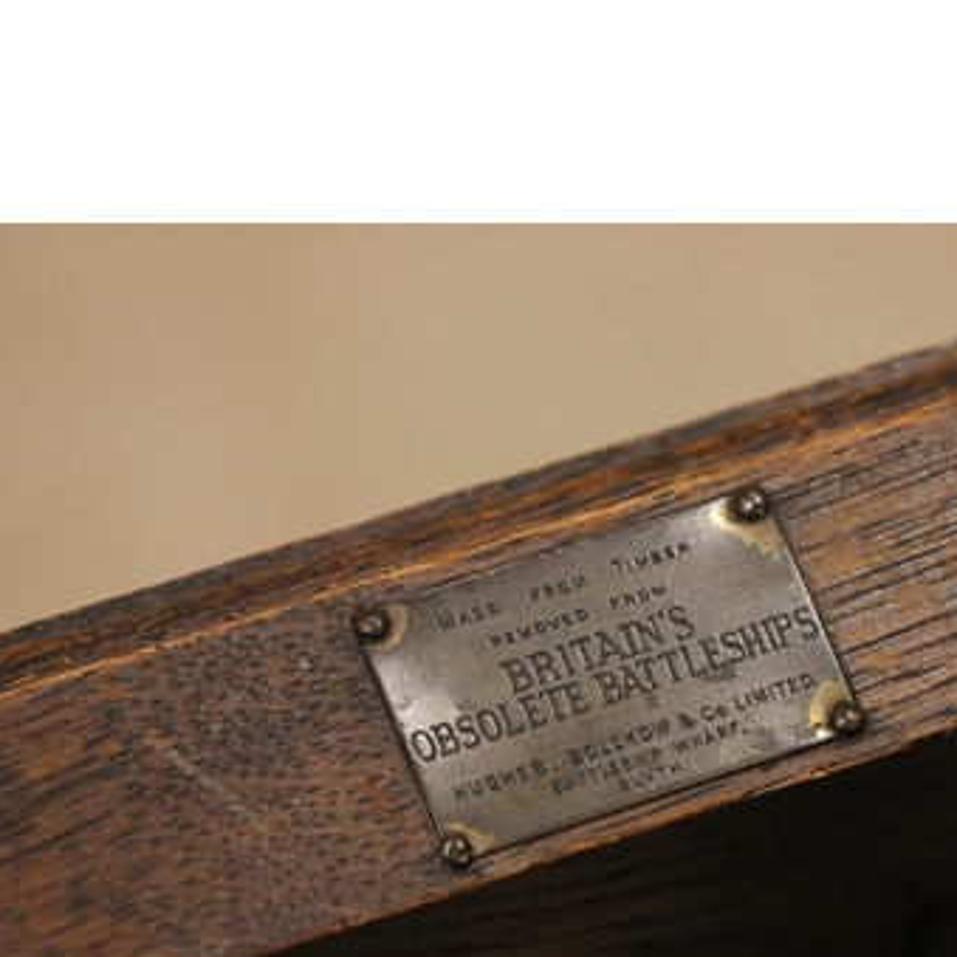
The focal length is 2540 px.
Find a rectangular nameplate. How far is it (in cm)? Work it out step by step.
Pixel: (608, 673)
Endpoints: (399, 729), (817, 616)
Size in the image = sqrt((817 - 399)**2 + (729 - 616)**2) = 433 px
Actual size ~ 5.0 cm
Distance = focal length * actual size / size in the image = 2540 * 5.0 / 433 = 29.3 cm
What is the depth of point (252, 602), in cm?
29.3
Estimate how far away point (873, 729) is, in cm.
29.7
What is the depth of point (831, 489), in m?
0.300
